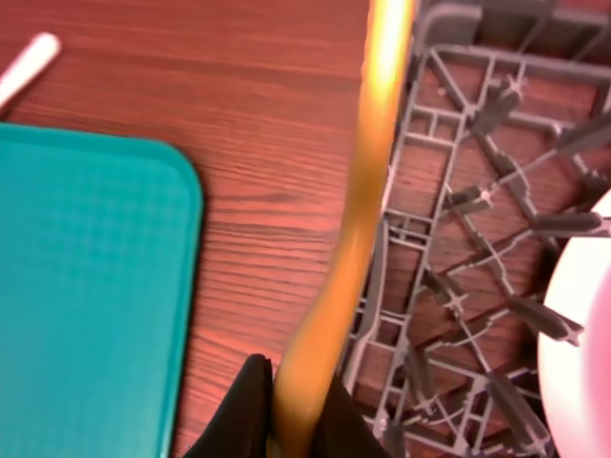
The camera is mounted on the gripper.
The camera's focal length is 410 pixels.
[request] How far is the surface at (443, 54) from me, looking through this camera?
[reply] 0.283m
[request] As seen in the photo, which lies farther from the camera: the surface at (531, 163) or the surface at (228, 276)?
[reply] the surface at (228, 276)
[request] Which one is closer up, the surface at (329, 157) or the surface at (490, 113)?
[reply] the surface at (490, 113)
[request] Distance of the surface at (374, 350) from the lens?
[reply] 0.298m
